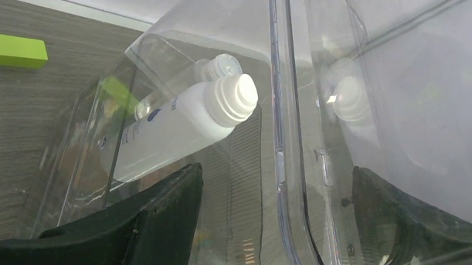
fingertip proximity the green brick at pixel <7, 50> or the white bottle at pixel <193, 121>: The white bottle.
